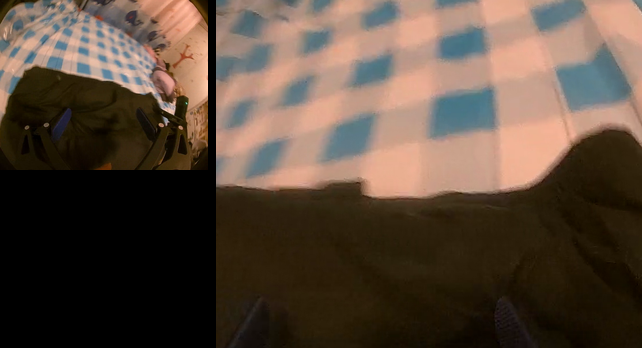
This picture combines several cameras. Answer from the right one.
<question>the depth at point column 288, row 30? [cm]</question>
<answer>Approx. 55.3 cm</answer>
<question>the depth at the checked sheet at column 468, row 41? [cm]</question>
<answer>Approx. 37.3 cm</answer>
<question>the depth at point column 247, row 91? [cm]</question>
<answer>Approx. 50.3 cm</answer>
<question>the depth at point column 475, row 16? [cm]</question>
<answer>Approx. 39.5 cm</answer>
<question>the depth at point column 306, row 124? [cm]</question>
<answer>Approx. 39.4 cm</answer>
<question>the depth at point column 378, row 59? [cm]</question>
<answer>Approx. 42.4 cm</answer>
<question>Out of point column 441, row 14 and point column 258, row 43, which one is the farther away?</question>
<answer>Point column 258, row 43</answer>
